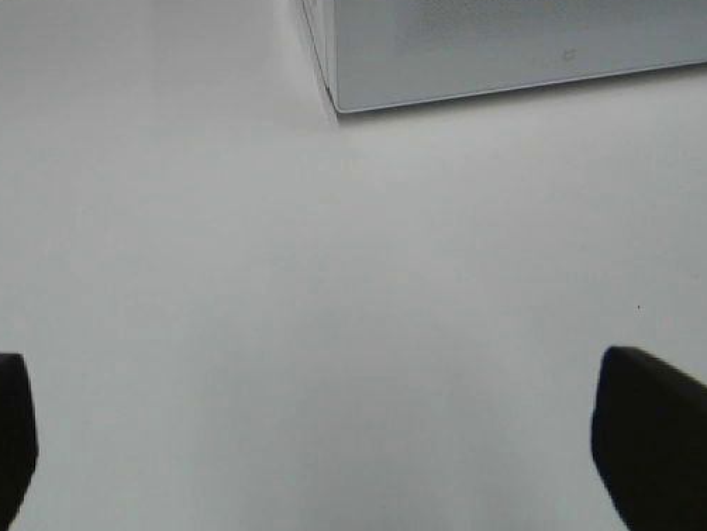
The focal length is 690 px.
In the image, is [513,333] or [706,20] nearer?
[513,333]

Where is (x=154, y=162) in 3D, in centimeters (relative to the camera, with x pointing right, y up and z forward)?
(-14.0, 7.2, 48.0)

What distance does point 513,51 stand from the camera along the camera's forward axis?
478 millimetres

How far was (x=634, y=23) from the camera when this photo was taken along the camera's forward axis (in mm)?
478

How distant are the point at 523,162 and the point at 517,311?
11.8cm

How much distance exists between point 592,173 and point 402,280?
15.0cm

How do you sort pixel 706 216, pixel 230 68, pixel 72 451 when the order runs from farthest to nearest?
pixel 230 68 > pixel 706 216 > pixel 72 451

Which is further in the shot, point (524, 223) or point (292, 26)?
point (292, 26)

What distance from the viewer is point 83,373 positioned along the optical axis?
0.375 metres

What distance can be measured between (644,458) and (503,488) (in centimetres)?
23.9

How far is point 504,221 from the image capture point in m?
0.435

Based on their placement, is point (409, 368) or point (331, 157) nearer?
point (409, 368)

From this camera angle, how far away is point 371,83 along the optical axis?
0.471m

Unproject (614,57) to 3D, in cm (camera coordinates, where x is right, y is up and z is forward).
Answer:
(18.4, 14.8, 49.7)

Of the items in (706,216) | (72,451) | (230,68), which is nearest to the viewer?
(72,451)

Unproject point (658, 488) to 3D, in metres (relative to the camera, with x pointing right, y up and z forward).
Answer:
(0.044, -0.032, 0.108)

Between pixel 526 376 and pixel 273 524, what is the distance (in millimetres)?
147

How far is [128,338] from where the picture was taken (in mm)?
389

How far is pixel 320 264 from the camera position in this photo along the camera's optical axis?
1.379ft

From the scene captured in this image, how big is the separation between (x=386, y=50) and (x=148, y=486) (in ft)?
0.978

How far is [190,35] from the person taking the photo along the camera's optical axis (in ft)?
1.867

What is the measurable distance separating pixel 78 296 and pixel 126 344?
0.049m

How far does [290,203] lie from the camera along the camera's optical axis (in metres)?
0.452
